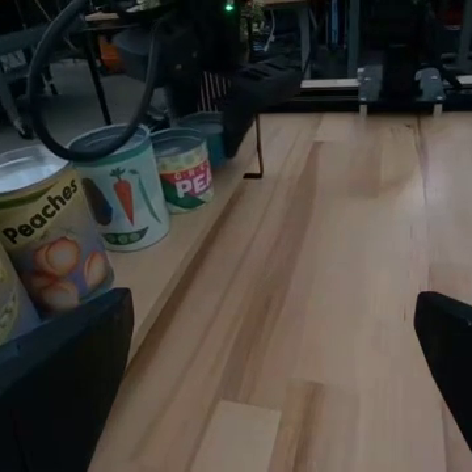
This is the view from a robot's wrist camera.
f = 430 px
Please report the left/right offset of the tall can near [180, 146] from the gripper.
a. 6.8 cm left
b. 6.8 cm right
a
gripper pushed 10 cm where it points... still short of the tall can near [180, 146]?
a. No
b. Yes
b
